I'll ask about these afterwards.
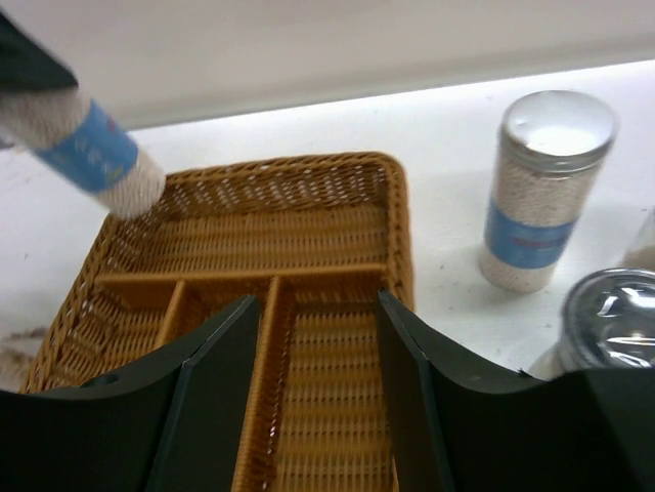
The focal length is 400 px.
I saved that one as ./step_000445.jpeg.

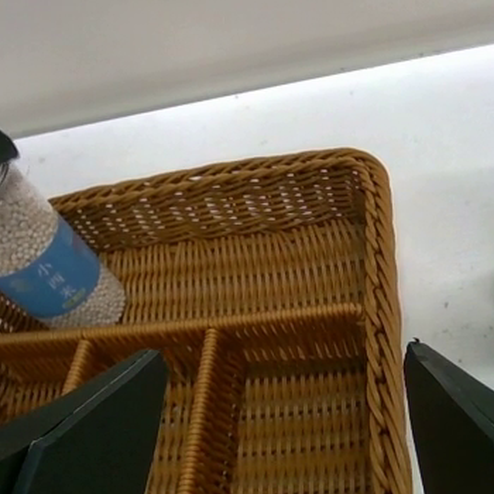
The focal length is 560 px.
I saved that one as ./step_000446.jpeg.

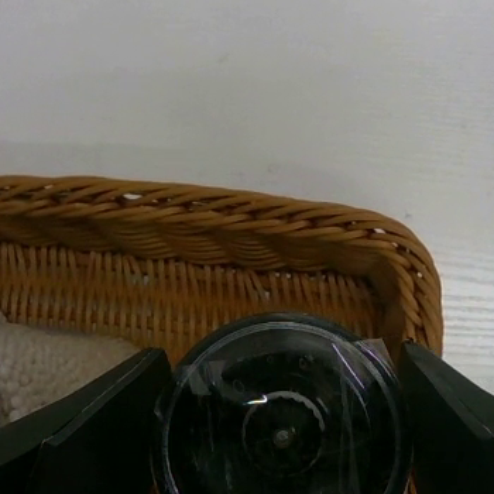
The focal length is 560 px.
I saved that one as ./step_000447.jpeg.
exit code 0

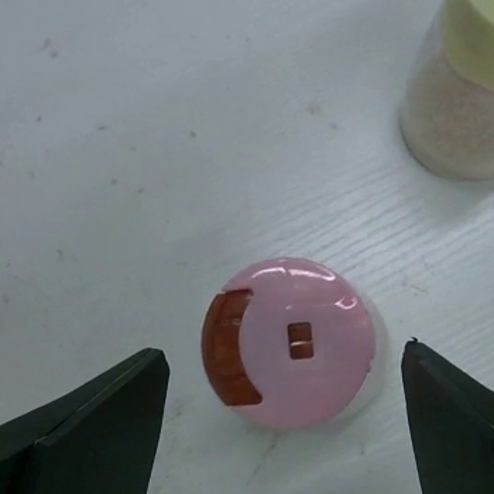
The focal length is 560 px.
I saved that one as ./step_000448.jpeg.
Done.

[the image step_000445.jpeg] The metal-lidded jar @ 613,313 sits 13 centimeters from the gripper's fingertips.
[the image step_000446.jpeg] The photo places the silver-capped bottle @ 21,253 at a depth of 32 centimeters.
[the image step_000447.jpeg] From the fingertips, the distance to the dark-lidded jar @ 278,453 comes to 3 centimeters.
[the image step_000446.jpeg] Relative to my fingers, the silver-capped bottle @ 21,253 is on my left.
